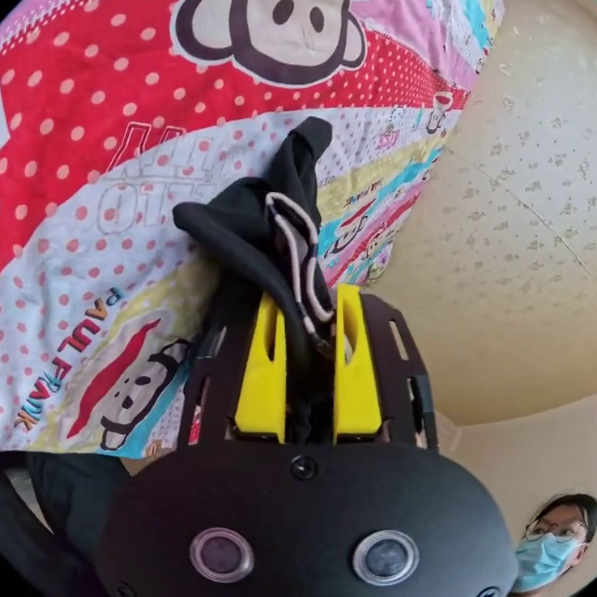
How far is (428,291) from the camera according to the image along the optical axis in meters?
1.639

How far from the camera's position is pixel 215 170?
6.97 inches

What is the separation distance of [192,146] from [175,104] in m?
0.037

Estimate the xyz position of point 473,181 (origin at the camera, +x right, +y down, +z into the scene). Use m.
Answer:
(0.946, -0.638, 0.918)

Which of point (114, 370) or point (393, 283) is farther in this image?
point (393, 283)

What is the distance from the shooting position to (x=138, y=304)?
0.664 ft

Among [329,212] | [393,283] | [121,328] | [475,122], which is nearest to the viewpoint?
[121,328]

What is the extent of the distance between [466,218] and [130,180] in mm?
1530

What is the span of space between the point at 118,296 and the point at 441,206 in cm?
151.5

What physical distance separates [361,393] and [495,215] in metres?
1.493

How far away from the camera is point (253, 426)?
0.063m

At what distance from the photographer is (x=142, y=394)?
276mm

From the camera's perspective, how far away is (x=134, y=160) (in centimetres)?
11.4

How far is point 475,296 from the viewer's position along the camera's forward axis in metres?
1.377

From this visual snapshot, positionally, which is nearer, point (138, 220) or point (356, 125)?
point (138, 220)

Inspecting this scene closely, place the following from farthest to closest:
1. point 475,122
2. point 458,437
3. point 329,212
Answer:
point 458,437 → point 475,122 → point 329,212

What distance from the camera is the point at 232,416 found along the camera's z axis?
6.5 centimetres

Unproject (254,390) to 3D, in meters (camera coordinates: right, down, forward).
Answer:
(-0.015, 0.030, 0.073)

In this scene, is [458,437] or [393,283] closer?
[393,283]

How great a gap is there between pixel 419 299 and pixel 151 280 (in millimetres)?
1932

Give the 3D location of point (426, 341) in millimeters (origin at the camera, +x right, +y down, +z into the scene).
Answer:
(1264, 436, 2034)

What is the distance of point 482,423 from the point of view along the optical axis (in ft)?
7.588

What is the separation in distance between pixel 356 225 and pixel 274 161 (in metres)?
0.468
